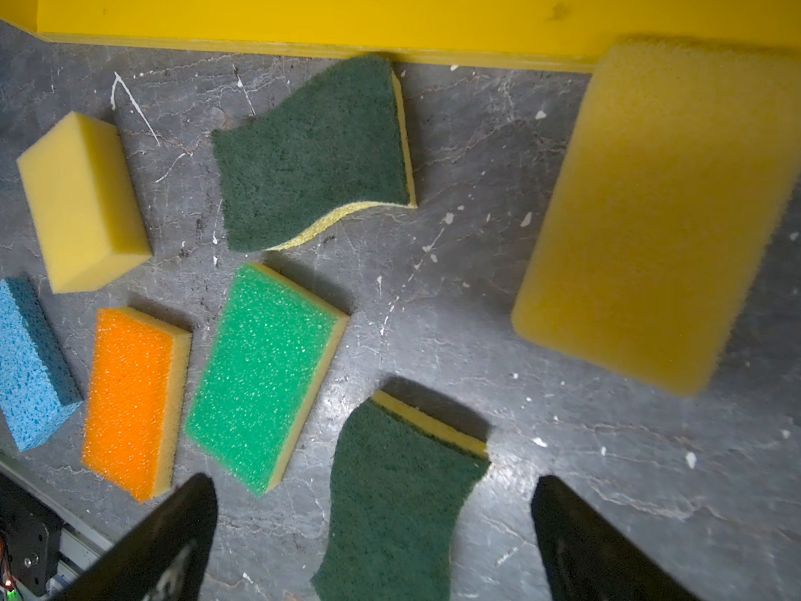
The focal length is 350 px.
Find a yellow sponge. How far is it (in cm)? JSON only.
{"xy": [698, 124], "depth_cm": 12.2}
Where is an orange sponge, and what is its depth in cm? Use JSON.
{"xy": [141, 348], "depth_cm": 23.4}
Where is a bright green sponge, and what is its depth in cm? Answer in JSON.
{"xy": [278, 335], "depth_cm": 19.4}
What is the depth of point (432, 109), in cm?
17.9
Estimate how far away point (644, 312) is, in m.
0.13
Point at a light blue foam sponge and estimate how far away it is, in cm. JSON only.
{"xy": [20, 354], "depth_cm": 29.2}
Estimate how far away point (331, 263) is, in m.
0.20
